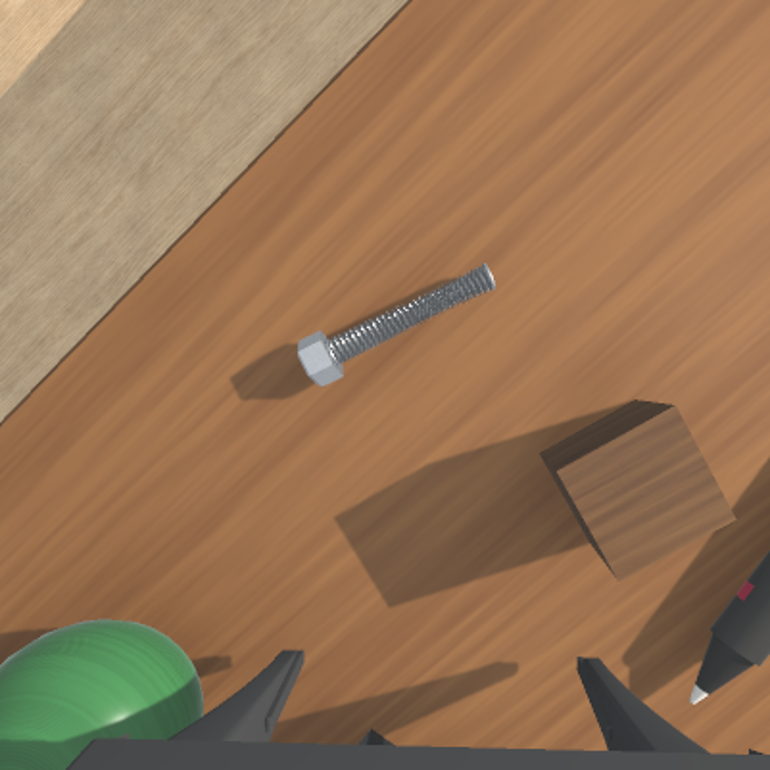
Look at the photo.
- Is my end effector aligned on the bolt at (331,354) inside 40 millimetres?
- no
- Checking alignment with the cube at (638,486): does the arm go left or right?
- right
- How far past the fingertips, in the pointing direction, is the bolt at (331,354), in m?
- 0.007 metres
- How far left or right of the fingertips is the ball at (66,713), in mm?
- left 86 millimetres
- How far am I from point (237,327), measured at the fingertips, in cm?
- 11.4 centimetres
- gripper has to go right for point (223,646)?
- no
